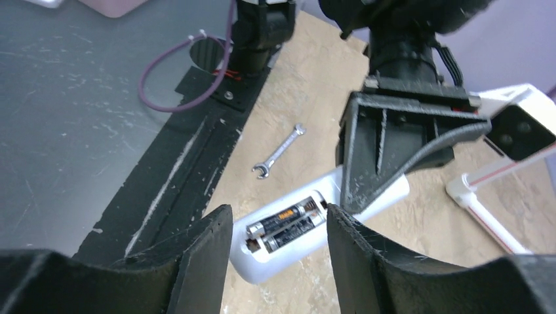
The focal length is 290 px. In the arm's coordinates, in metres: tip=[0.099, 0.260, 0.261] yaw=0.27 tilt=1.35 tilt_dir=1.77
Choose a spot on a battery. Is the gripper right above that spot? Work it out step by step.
Battery: at (275, 241)
Spot straight below the gripper: (258, 234)
Error right in the image ≈ 0.011 m
Error up in the image ≈ -0.004 m
Image right, in the arm's axes = (cos(yaw), sin(yaw)) = (cos(0.27), sin(0.27)) = (0.964, 0.267)
Image up, in the arm's axes = (-sin(yaw), cos(yaw)) = (-0.267, 0.964)
Move = error right * image right + error up * image up = 0.011 * (0.964, 0.267) + (-0.004) * (-0.267, 0.964) = (0.012, -0.001) m
New position = tip + move = (0.099, 0.260) + (0.012, -0.001) = (0.111, 0.259) m
Length of the move = sqrt(0.012^2 + (-0.001)^2) = 0.012 m
Lined up (within 0.02 m)? 0.012 < 0.02, so yes
